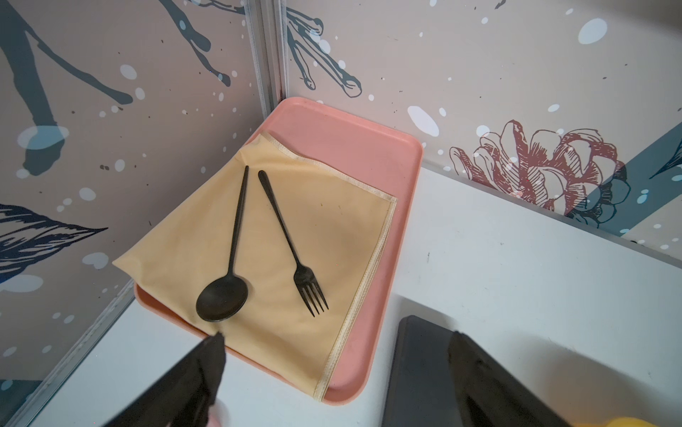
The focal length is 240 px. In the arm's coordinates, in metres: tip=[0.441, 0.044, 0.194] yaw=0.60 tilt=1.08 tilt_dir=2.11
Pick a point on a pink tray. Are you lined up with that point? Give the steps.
Pink tray: pixel (351, 132)
Going straight down, the gripper lands at: (317, 368)
Offset right in the image: about 0.045 m
Offset up in the image: about 0.335 m
Image right, in the arm's axes = (cos(yaw), sin(yaw)) = (cos(0.60), sin(0.60)) = (0.825, 0.565)
Image up, in the arm's axes = (-sin(yaw), cos(yaw)) = (-0.565, 0.825)
Move = offset right * image right + offset up * image up = 0.045 * (0.825, 0.565) + 0.335 * (-0.565, 0.825) = (-0.152, 0.302) m
Goal = tip + move = (0.441, 0.044) + (-0.152, 0.302) = (0.289, 0.346) m
Length of the move = sqrt((-0.152)^2 + 0.302^2) = 0.338 m
Lined up (within 0.02 m)? 0.338 >= 0.02, so no
